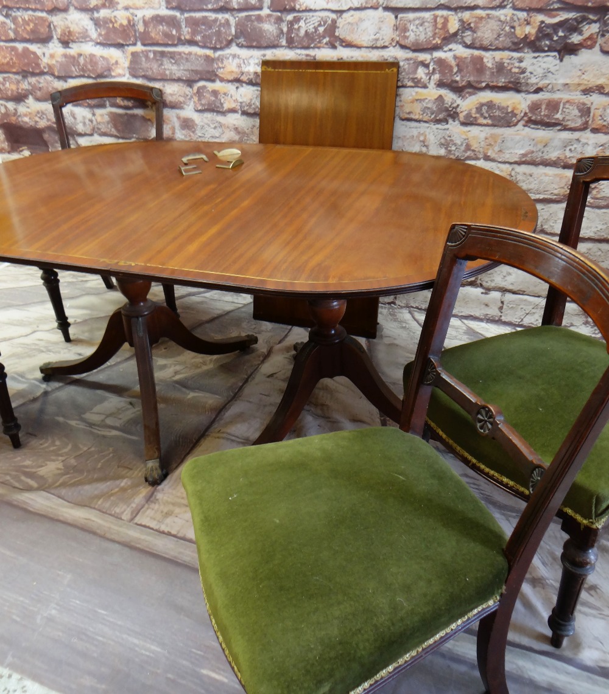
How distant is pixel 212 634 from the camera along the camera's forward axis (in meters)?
1.16

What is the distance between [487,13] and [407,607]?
1832 millimetres

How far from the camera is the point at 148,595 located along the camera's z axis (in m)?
1.23

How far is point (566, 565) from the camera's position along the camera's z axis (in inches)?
40.2

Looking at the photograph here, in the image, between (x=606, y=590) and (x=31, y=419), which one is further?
(x=31, y=419)

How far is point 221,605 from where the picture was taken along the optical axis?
0.74 m

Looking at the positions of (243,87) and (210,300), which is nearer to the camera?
(243,87)

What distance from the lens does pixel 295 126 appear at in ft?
6.56

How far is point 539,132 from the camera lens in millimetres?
1878

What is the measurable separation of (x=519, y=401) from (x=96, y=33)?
223cm

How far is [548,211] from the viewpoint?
1989 mm

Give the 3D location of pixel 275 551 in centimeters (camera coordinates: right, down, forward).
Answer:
(-4, 29, 78)

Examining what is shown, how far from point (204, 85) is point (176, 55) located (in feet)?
0.50

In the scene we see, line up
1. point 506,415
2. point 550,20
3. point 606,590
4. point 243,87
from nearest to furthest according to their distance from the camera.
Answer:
point 506,415 < point 606,590 < point 550,20 < point 243,87

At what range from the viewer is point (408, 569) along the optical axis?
0.76m

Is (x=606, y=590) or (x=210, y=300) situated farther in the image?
(x=210, y=300)

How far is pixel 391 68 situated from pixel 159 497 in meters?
1.59

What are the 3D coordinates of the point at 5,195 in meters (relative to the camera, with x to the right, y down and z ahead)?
(-0.77, -0.39, 1.39)

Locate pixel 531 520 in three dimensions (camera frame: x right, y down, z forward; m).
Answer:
(0.32, 0.25, 0.77)

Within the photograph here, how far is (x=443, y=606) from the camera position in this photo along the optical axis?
74cm

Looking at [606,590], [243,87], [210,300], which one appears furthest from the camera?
[210,300]

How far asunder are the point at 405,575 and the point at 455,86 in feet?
5.66

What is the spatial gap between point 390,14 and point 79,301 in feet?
5.72
